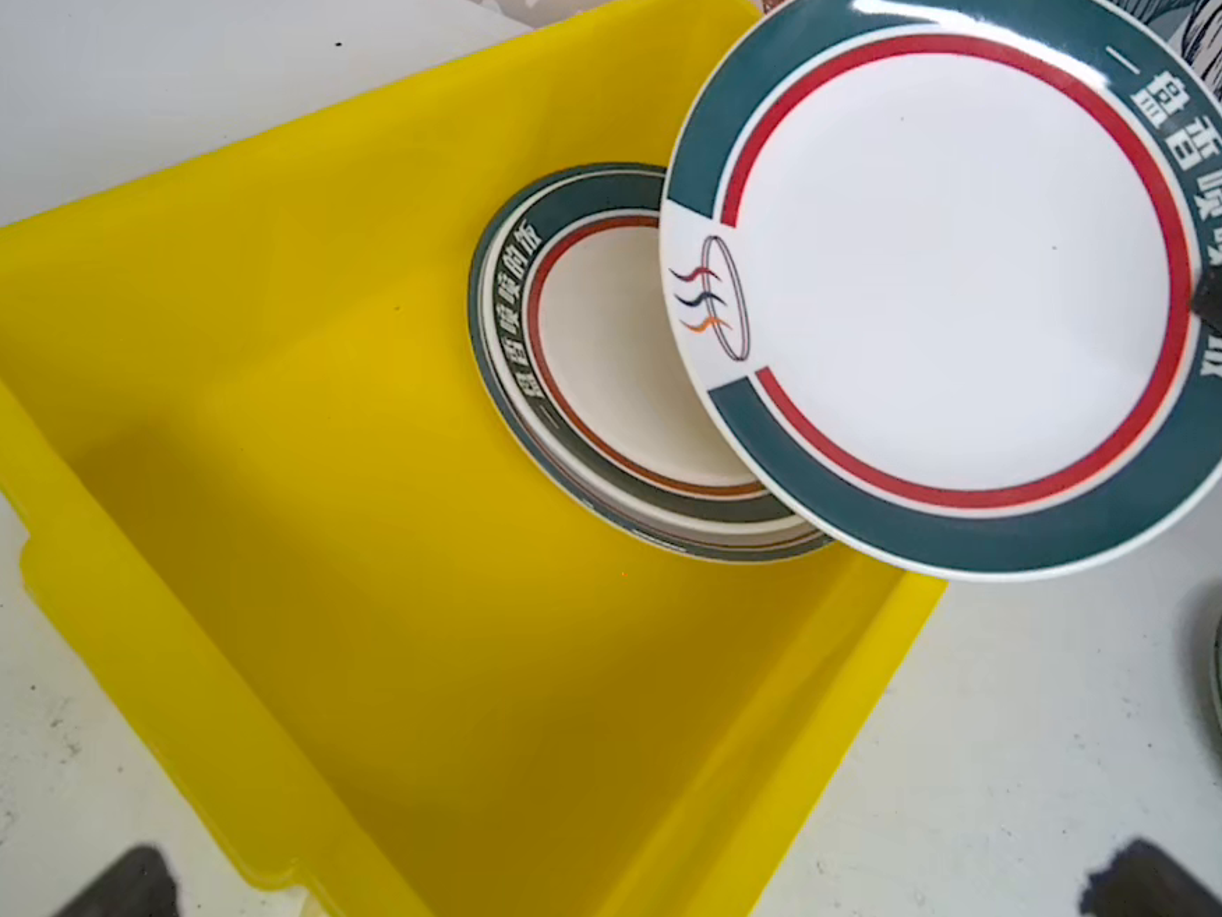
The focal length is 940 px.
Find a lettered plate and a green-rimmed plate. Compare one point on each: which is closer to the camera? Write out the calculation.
Lettered plate: pixel (960, 177), depth ≈ 33.1 cm
Green-rimmed plate: pixel (569, 328), depth ≈ 39.9 cm
Comparison: 33.1 < 39.9
Closer: lettered plate
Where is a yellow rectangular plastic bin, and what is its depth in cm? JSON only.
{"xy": [504, 725], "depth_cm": 31.2}
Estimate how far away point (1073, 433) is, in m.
0.308
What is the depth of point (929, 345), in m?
0.318
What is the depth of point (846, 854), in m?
0.330
